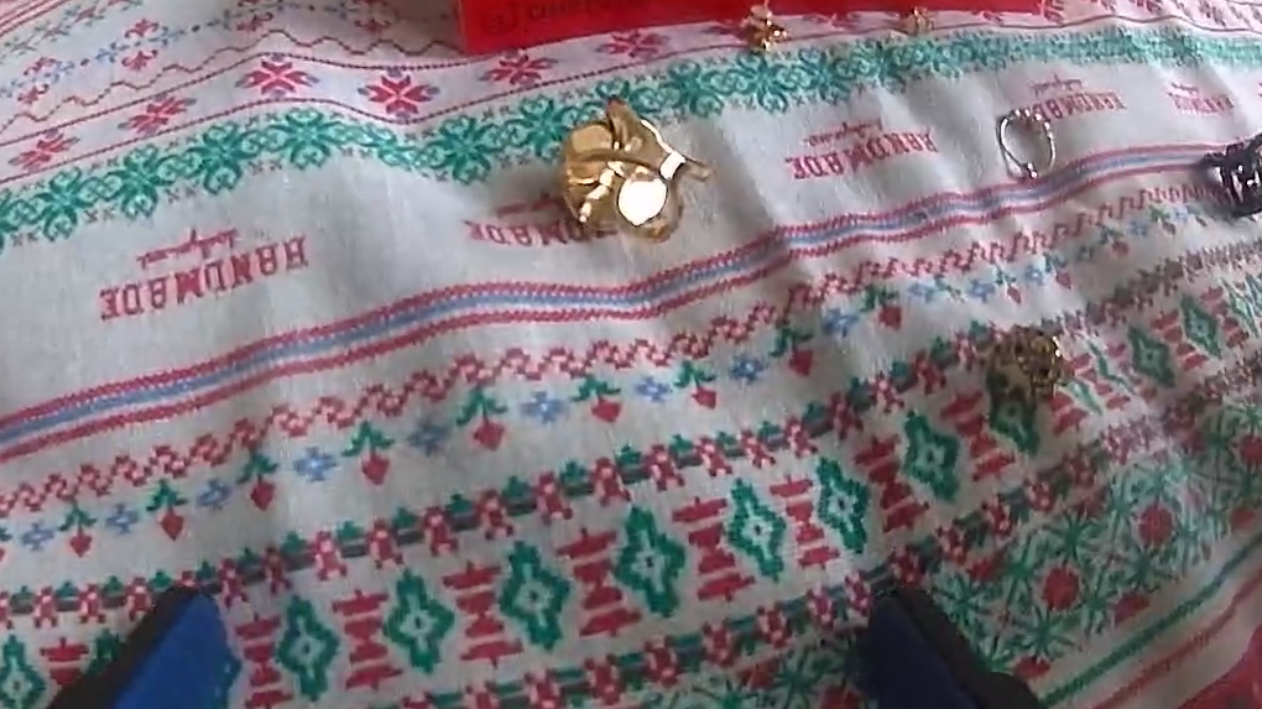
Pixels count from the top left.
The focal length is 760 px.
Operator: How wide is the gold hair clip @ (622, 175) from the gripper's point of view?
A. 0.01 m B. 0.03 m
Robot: B
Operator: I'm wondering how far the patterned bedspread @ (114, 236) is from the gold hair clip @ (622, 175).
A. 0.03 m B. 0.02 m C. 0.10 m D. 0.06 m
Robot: C
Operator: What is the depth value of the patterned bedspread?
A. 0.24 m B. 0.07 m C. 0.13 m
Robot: C
